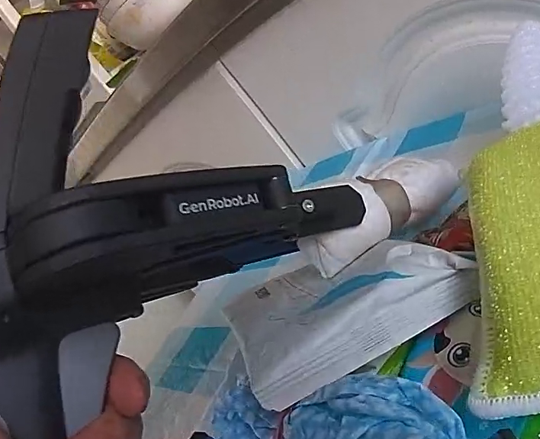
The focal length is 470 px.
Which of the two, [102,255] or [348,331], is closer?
[102,255]

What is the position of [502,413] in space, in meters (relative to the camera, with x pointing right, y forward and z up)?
(0.061, 0.106, -0.050)

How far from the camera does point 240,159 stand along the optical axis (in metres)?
0.525

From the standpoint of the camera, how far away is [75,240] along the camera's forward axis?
0.352 ft

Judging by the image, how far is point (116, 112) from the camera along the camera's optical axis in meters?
0.546

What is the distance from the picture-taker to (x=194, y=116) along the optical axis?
0.514m

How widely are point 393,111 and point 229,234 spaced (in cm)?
29.1

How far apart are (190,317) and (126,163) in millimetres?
347

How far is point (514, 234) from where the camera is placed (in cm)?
13.1

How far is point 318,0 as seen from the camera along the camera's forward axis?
34.9 centimetres

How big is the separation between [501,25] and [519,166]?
192mm

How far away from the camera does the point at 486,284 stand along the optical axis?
0.428 feet

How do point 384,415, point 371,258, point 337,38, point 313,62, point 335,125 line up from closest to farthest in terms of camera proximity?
point 384,415 → point 371,258 → point 337,38 → point 313,62 → point 335,125

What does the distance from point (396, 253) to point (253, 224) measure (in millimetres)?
58

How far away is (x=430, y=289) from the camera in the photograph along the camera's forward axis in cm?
14.9

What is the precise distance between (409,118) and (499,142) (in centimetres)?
20.8

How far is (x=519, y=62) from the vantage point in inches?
8.22

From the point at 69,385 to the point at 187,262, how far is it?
5.4 cm

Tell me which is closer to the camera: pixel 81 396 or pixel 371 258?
pixel 81 396

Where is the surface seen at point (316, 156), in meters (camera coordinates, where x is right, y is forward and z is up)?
(0.045, 0.465, 0.062)

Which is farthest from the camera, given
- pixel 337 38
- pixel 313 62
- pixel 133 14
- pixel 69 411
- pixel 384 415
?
pixel 133 14

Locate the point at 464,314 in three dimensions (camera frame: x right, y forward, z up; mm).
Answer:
(69, 154, -33)

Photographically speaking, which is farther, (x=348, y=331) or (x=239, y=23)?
(x=239, y=23)
